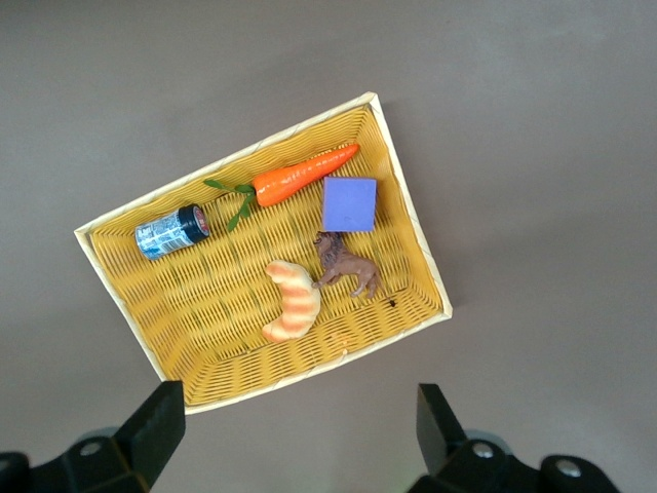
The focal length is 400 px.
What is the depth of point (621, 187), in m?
0.532
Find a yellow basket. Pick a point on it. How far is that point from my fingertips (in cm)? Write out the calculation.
Where the fingertips would meet: at (304, 392), depth ≈ 16.4 cm
Yellow basket: at (123, 297), depth ≈ 49.8 cm
Forward = object depth − fingertip depth = 49.8 − 16.4 = 33.4 cm
Right of the fingertips ≈ -25.1 cm
Down from the fingertips ≈ 0.2 cm
Distance = √(forward² + right² + down²) = √(33.4² + (-25.1)² + 0.2²) = 41.8 cm
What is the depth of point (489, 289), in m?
0.559
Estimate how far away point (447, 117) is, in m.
0.511
